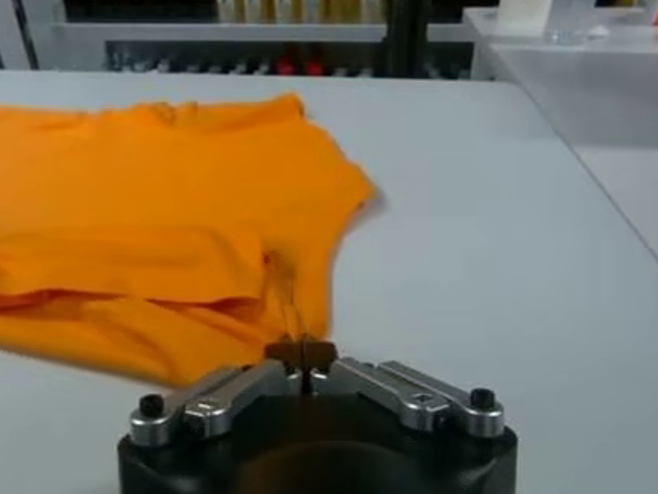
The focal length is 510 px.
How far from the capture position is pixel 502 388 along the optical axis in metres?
0.23

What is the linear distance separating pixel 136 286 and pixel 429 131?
1.044 feet

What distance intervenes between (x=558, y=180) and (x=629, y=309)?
0.15 m

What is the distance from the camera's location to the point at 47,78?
619mm

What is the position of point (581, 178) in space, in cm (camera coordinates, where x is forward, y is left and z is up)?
(40.1, -19.3, 5.3)

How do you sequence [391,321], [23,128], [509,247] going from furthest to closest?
[23,128]
[509,247]
[391,321]

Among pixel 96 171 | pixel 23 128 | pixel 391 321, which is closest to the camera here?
pixel 391 321

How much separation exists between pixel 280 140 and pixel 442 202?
6.41 inches

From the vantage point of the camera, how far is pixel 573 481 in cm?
19.3

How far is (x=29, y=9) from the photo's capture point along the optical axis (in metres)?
1.22

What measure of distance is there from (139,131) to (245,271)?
26.4 cm

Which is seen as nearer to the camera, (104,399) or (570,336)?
(104,399)

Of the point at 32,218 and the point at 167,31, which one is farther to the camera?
the point at 167,31

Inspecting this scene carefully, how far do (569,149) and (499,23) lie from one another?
0.61 m

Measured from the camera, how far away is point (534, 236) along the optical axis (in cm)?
33.1

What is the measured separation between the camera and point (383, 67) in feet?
4.17

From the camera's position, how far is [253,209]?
0.35 metres

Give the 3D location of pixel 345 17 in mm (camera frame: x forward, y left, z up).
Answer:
(1250, -40, 571)

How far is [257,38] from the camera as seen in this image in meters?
1.25

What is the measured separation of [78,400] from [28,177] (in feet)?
0.83

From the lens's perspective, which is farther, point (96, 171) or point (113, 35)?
point (113, 35)

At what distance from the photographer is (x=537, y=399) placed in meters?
0.22

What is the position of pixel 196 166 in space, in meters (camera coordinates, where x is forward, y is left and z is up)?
(0.408, 0.110, 0.066)
